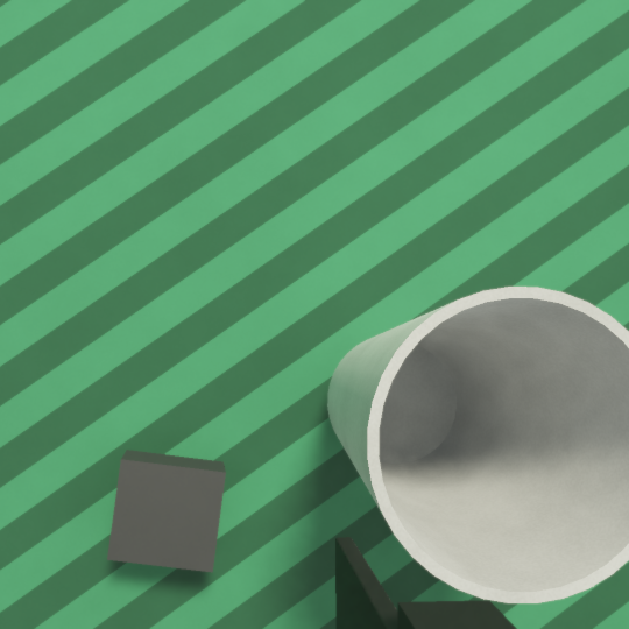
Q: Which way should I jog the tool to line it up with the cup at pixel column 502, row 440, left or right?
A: Right
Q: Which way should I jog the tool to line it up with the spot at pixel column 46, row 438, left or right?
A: Left
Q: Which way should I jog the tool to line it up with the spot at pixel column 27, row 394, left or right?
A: Left
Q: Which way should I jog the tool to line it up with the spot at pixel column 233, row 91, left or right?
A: Right
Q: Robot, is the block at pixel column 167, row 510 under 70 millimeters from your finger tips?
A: No
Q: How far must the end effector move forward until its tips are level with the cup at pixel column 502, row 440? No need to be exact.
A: 4 inches
